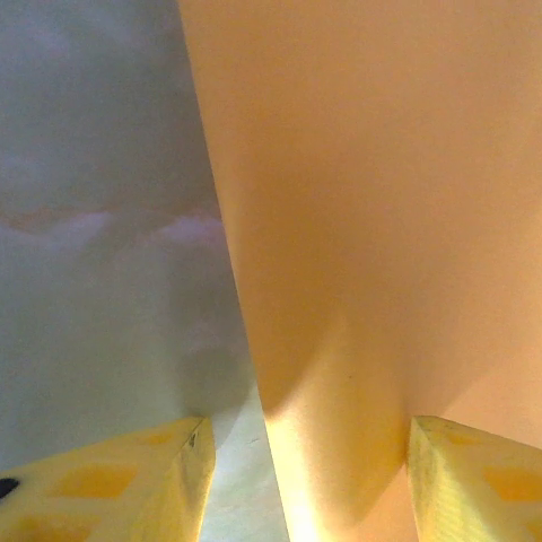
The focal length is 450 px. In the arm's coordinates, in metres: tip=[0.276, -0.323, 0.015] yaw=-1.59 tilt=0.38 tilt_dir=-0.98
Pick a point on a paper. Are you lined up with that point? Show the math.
Paper: at (416, 225)
Going straight down, the gripper lands at: (306, 407)
Gap right in the image ≈ 0.023 m
Gap up in the image ≈ 0.038 m
Image right, in the arm's axes = (cos(yaw), sin(yaw)) = (cos(-1.59), sin(-1.59)) = (-0.019, -1.000)
Image up, in the arm's axes = (-sin(yaw), cos(yaw)) = (1.000, -0.019)
Move = gap right · image right + gap up · image up = 0.023 · (-0.019, -1.000) + 0.038 · (1.000, -0.019) = (0.038, -0.024) m
New position = tip + move = (0.276, -0.323) + (0.038, -0.024) = (0.314, -0.347) m
Distance to move = √(0.038² + (-0.024)²) = 0.045 m
Lined up (within 0.02 m)? 0.045 ≥ 0.02, so no
